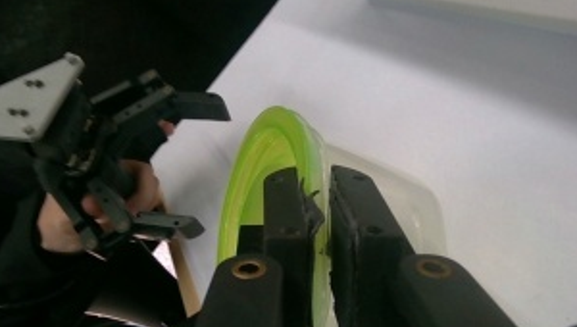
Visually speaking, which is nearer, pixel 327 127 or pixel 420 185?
pixel 420 185

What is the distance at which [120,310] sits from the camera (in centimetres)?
46.7

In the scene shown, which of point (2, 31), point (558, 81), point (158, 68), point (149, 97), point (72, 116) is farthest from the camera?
point (158, 68)

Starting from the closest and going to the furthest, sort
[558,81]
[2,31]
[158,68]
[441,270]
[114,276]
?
[441,270] < [558,81] < [114,276] < [2,31] < [158,68]

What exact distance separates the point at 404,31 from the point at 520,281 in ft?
0.612

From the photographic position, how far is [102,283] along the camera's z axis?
437mm

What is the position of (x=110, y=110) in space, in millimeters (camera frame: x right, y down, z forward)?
(-162, -48, 376)

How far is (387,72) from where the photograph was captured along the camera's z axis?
28.8cm

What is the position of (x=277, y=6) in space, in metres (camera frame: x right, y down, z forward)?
(-0.012, -0.171, 0.463)

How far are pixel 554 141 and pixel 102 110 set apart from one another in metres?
0.341

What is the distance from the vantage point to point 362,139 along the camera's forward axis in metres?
0.273

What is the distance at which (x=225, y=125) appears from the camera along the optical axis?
0.412m

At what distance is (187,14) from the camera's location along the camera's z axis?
1159 millimetres

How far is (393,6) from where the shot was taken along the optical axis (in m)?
0.316

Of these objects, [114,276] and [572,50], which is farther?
[114,276]

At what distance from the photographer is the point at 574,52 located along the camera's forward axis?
20.4 centimetres

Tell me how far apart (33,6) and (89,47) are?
0.149m

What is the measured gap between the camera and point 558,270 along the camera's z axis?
16.5 cm

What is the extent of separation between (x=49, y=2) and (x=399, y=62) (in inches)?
40.92

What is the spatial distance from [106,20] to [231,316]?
3.917ft

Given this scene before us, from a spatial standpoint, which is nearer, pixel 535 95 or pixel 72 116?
pixel 535 95

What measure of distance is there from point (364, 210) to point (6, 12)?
3.918 feet

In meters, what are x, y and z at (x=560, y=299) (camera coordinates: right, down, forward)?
(0.104, 0.052, 0.160)
